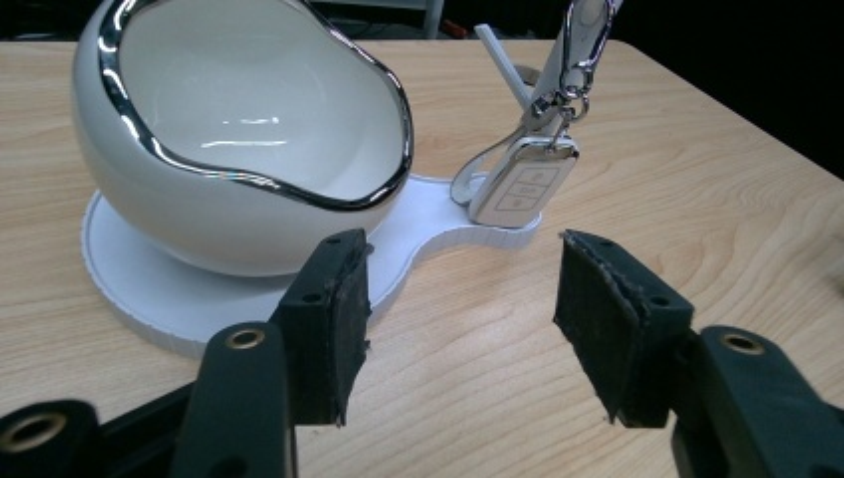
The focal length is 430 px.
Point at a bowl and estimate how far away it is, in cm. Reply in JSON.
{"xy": [243, 124], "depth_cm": 22.5}
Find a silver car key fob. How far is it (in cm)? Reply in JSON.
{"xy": [520, 186], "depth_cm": 23.8}
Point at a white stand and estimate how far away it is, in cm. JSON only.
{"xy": [178, 303], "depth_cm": 19.2}
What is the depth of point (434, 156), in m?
0.332
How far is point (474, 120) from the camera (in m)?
0.382
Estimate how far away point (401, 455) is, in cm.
18.1
